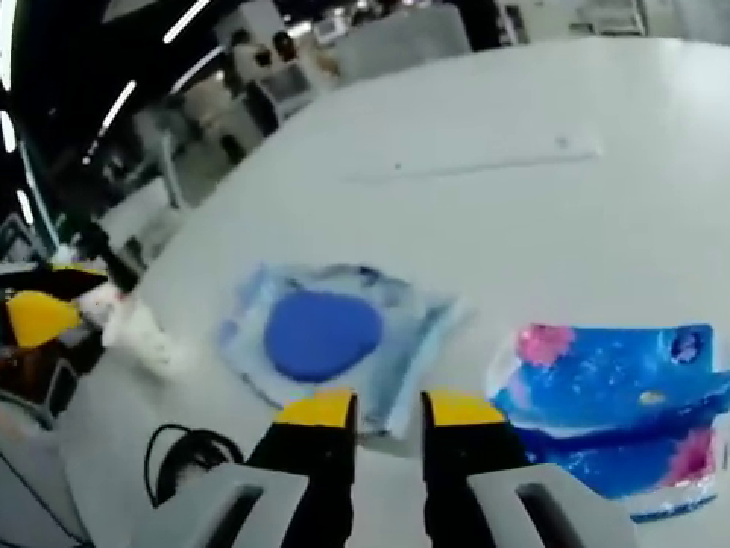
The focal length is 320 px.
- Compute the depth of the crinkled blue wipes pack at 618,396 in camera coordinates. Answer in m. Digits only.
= 0.112
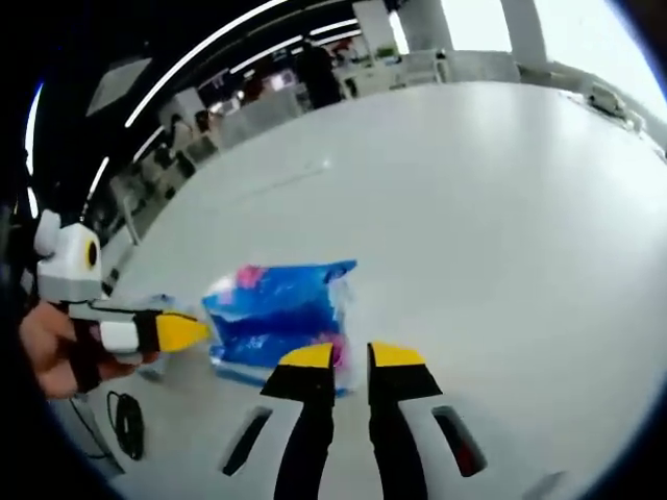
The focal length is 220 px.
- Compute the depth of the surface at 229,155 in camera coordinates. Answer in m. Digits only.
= 0.744
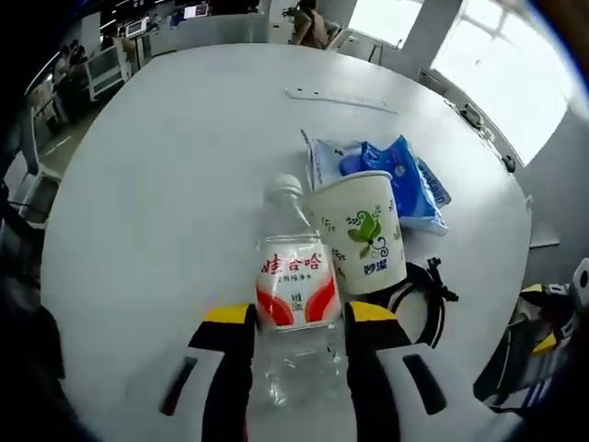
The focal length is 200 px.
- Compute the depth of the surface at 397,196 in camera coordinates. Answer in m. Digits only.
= 0.202
